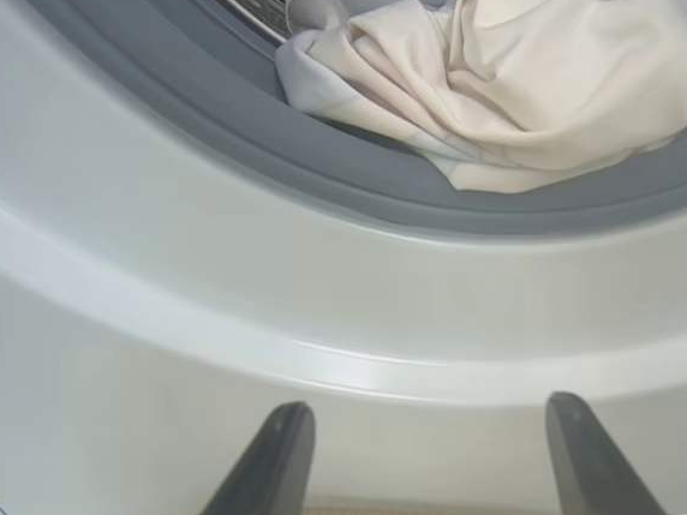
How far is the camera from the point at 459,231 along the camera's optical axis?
0.670ft

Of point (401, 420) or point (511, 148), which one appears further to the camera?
point (401, 420)

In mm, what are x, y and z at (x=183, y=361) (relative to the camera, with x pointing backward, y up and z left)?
(-230, -40, 59)

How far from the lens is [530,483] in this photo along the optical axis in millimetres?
273

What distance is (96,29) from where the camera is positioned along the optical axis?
17.3 centimetres

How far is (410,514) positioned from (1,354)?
186 millimetres

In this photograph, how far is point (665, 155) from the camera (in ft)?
0.577

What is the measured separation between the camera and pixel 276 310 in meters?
0.230

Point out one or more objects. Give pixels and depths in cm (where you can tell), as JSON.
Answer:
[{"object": "clothes", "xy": [506, 46]}, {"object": "grey gasket", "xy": [159, 91], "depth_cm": 18.2}]

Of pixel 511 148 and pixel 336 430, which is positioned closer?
pixel 511 148

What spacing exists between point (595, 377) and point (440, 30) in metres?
0.148

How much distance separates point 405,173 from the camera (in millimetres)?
196

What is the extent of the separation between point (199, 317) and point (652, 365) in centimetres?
18.0

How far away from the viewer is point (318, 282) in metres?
0.222

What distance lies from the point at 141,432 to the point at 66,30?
6.41 inches

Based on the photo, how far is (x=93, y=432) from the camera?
26.5 centimetres

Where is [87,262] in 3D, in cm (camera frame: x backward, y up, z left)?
(-21.7, -0.2, 8.6)
